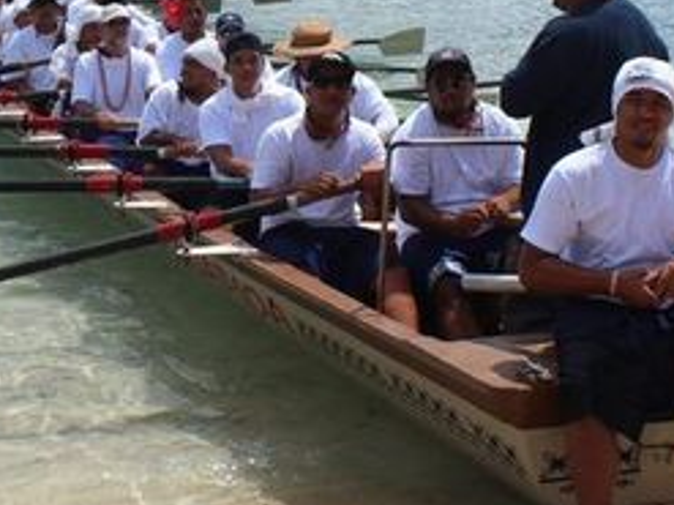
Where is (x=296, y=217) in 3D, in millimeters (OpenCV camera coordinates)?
(-213, -184, 7321)

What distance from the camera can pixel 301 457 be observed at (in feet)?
22.2

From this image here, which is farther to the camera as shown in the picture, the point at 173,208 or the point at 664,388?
the point at 173,208

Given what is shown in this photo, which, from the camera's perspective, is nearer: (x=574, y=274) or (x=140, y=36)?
(x=574, y=274)

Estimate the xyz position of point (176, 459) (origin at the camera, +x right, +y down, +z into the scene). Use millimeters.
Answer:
(-759, 972, 6690)

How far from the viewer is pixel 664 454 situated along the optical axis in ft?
17.3

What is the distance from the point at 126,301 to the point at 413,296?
111 inches

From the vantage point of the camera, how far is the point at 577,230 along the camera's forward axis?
523cm

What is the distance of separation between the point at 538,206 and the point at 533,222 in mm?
62

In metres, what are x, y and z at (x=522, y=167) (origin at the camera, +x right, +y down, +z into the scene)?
(0.83, -0.39, 6.56)

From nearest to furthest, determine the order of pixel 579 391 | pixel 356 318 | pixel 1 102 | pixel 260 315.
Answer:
pixel 579 391 → pixel 356 318 → pixel 260 315 → pixel 1 102

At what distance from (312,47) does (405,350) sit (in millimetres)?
2971

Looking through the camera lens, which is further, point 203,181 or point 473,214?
point 203,181

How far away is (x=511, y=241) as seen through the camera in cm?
681

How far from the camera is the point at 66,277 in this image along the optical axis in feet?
30.9

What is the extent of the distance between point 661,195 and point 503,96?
89cm

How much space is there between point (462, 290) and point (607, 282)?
4.47 ft

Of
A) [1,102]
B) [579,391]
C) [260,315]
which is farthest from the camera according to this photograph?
[1,102]

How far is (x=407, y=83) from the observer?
1761 cm

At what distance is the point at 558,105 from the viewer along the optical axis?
581 cm

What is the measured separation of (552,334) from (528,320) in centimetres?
50

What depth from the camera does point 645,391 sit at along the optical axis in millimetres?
5144

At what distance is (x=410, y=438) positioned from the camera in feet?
22.8
